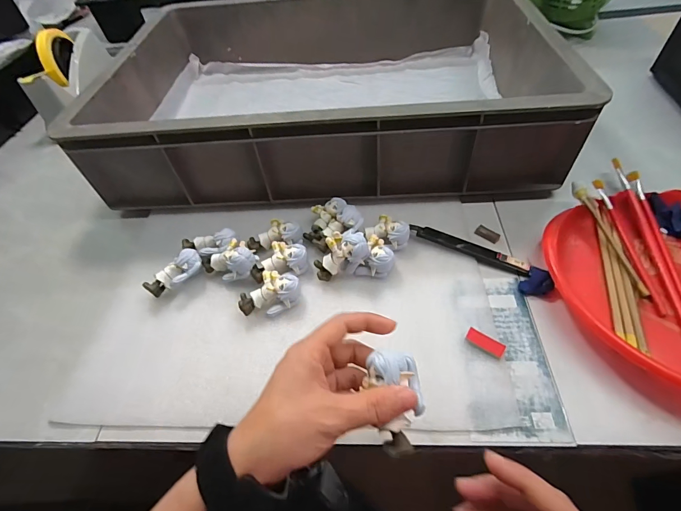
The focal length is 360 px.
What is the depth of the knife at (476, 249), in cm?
39.1
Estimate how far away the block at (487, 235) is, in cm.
41.1
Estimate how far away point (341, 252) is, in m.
0.36
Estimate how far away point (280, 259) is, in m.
0.38
